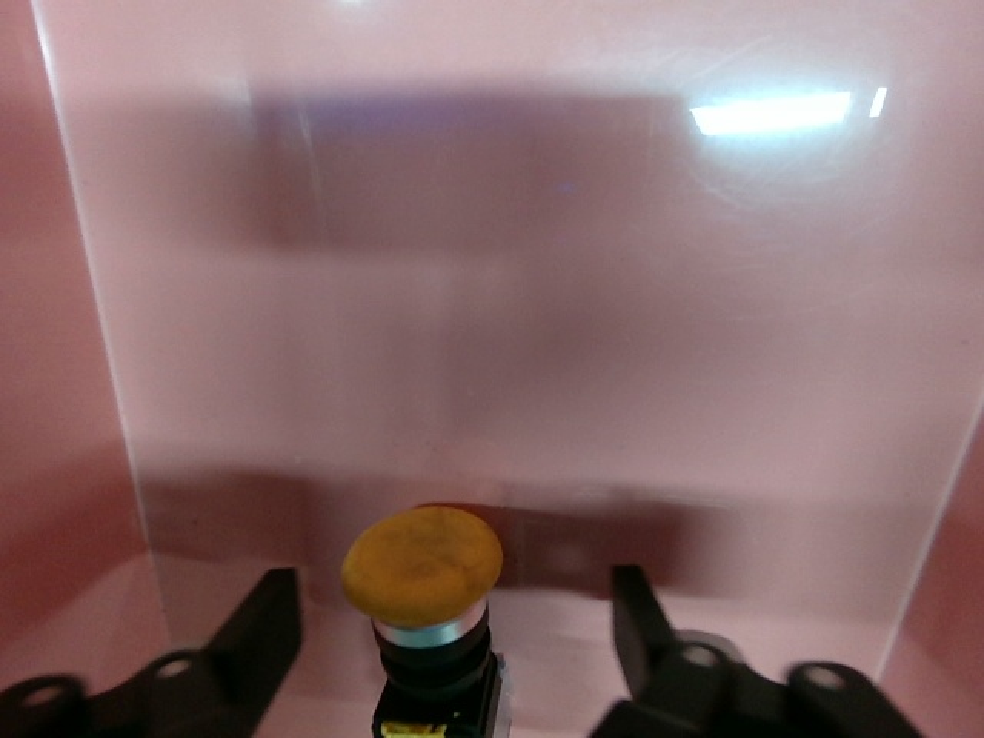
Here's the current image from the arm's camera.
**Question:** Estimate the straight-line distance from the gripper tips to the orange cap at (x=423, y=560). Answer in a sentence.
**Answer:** The orange cap at (x=423, y=560) sits 0.023 metres from the gripper's fingertips.

